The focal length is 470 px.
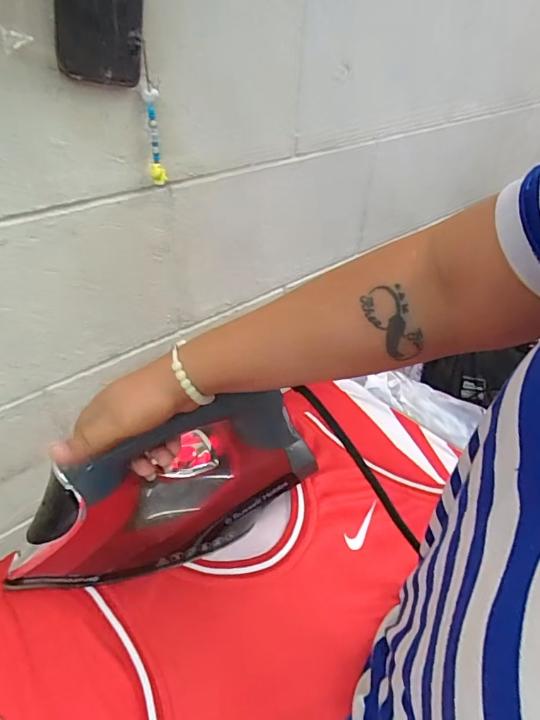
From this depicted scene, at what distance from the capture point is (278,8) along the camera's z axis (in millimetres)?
556

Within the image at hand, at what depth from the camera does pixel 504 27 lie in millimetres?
898

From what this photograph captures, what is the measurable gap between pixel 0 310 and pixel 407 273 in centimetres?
41.7

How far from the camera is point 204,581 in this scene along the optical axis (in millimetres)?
443

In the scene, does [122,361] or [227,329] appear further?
[122,361]

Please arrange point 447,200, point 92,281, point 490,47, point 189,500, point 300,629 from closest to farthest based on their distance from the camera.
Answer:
point 300,629
point 189,500
point 92,281
point 490,47
point 447,200

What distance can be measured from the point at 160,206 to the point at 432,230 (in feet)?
1.169

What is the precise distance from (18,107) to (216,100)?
243 mm

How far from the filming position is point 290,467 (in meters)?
0.470

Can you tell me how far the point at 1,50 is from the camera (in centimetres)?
38.4

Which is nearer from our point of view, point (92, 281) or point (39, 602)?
point (39, 602)

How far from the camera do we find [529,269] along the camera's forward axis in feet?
0.879

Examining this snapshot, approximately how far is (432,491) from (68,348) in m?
0.461

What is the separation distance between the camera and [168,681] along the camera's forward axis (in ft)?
1.258

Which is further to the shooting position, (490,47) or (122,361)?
(490,47)

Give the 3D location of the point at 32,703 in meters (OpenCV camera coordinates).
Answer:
(-0.182, 0.263, 0.364)

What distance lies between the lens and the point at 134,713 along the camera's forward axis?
363mm

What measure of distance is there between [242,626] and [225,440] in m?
0.165

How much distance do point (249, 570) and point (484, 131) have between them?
42.83 inches

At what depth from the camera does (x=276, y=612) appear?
0.429m

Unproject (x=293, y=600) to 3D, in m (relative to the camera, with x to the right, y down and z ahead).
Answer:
(0.022, 0.221, 0.437)

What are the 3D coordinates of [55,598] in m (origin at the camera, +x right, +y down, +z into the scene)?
(-0.194, 0.216, 0.428)

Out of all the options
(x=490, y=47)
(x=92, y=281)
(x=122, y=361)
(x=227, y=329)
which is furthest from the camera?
(x=490, y=47)
